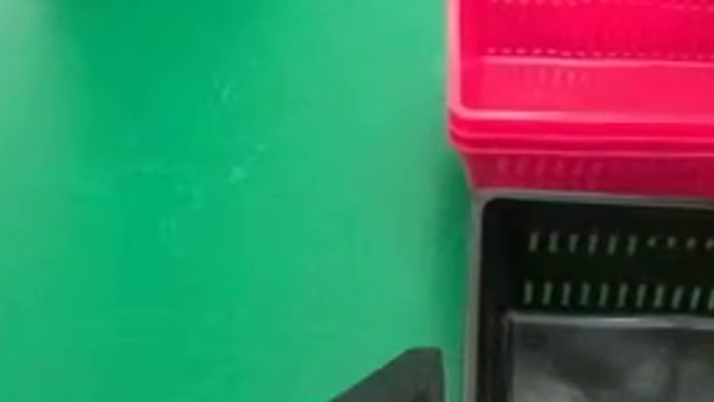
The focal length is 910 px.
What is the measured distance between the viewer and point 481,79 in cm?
39.9

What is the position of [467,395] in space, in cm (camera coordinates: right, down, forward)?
(3.0, 5.3, 24.4)

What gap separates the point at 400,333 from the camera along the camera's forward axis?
0.332 metres

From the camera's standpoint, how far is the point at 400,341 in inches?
12.96

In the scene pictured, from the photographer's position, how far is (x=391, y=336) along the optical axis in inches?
13.05

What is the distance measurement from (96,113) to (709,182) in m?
0.259

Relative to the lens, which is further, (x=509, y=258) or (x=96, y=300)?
(x=96, y=300)

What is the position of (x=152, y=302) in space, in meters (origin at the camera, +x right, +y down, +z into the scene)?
(-0.071, 0.037, 0.349)

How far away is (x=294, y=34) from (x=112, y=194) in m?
0.120

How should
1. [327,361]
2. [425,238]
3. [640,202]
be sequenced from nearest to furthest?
[640,202]
[327,361]
[425,238]

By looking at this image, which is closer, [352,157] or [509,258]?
[509,258]

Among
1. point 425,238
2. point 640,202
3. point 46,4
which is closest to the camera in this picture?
point 640,202

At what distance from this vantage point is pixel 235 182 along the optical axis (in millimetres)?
387

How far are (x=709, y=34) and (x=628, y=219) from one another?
5.68 inches

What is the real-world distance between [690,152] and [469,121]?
8.0 cm

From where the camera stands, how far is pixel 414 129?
40.4cm

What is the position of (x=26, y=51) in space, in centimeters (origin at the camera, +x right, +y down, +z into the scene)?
(-14.3, -6.6, 45.0)

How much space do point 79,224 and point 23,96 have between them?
84 mm

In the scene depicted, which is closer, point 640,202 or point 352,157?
point 640,202

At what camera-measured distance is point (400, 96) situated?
41.9 centimetres

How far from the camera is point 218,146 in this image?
403 mm

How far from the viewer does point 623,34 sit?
39.6 cm

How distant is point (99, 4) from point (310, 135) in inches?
5.45
